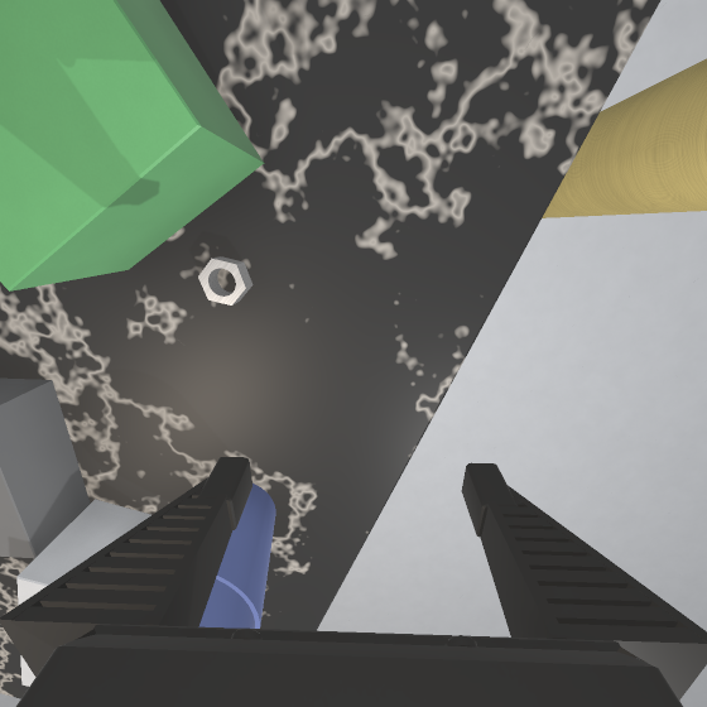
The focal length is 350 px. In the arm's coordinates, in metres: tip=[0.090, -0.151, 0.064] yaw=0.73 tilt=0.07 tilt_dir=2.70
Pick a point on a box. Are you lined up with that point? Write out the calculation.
Box: pixel (104, 138)
Going straight down, the gripper lands at: (364, 344)
Error right in the image ≈ -0.096 m
Error up in the image ≈ 0.104 m
Image right, in the arm's axes = (cos(yaw), sin(yaw)) = (cos(0.73), sin(0.73)) = (0.745, 0.667)
Image up, in the arm's axes = (-sin(yaw), cos(yaw)) = (-0.667, 0.745)
Move = error right × image right + error up × image up = -0.096 × (0.745, 0.667) + 0.104 × (-0.667, 0.745) = (-0.141, 0.013) m
Goal = tip + move = (0.090, -0.151) + (-0.141, 0.013) = (-0.051, -0.138) m
Distance to move = √((-0.141)² + 0.013²) = 0.142 m
Lined up (within 0.02 m)? 0.142 ≥ 0.02, so no
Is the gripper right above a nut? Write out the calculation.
Nut: pixel (216, 288)
Going straight down, the gripper lands at: (364, 344)
Error right in the image ≈ -0.094 m
Error up in the image ≈ 0.036 m
Image right, in the arm's axes = (cos(yaw), sin(yaw)) = (cos(0.73), sin(0.73)) = (0.745, 0.667)
Image up, in the arm's axes = (-sin(yaw), cos(yaw)) = (-0.667, 0.745)
Move = error right × image right + error up × image up = -0.094 × (0.745, 0.667) + 0.036 × (-0.667, 0.745) = (-0.094, -0.036) m
Goal = tip + move = (0.090, -0.151) + (-0.094, -0.036) = (-0.004, -0.187) m
Distance to move = √((-0.094)² + (-0.036)²) = 0.101 m
Lined up (within 0.02 m)? 0.101 ≥ 0.02, so no
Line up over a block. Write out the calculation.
Block: pixel (35, 469)
Going straight down, the gripper lands at: (364, 344)
Error right in the image ≈ -0.228 m
Error up in the image ≈ -0.088 m
Image right, in the arm's axes = (cos(yaw), sin(yaw)) = (cos(0.73), sin(0.73)) = (0.745, 0.667)
Image up, in the arm's axes = (-sin(yaw), cos(yaw)) = (-0.667, 0.745)
Move = error right × image right + error up × image up = -0.228 × (0.745, 0.667) + (-0.088) × (-0.667, 0.745) = (-0.111, -0.218) m
Goal = tip + move = (0.090, -0.151) + (-0.111, -0.218) = (-0.021, -0.369) m
Distance to move = √((-0.111)² + (-0.218)²) = 0.245 m
Lined up to begin with (within 0.02 m)? 0.245 ≥ 0.02, so no
